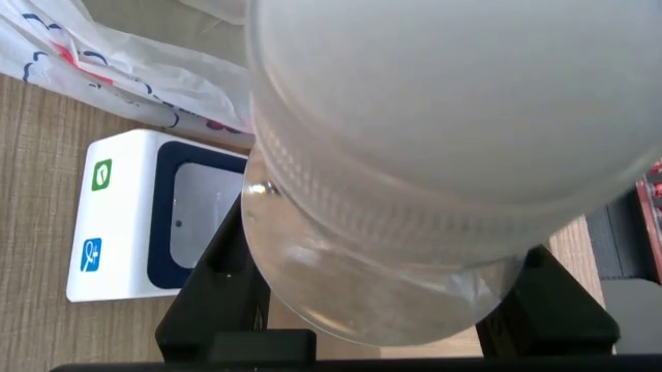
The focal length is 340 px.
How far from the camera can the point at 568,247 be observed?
24.1 cm

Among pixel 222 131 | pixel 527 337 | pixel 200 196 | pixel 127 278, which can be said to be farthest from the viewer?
pixel 222 131

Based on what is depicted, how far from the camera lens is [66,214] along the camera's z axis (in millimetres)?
197

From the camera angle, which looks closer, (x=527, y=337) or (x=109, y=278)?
(x=527, y=337)

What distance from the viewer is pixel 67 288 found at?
0.185 metres

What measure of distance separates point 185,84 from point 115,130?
0.063 m

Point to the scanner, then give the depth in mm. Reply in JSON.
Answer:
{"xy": [155, 227], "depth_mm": 181}

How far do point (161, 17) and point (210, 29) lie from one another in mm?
44

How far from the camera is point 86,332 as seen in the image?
195mm

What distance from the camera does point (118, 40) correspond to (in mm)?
174

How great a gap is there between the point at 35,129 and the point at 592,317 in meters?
0.259

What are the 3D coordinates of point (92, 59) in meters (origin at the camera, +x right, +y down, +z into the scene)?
(-0.122, -0.064, 0.173)

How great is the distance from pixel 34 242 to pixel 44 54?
100 millimetres

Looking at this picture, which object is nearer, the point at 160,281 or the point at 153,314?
the point at 160,281

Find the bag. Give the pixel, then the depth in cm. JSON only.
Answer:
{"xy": [123, 52], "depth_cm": 17.7}

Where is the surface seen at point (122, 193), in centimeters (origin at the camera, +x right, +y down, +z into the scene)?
(-11.2, 0.5, 18.3)

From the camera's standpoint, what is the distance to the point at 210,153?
216 millimetres

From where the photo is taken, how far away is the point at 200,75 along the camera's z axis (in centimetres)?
21.7

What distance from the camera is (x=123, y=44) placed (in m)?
0.176

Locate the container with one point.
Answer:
(434,134)
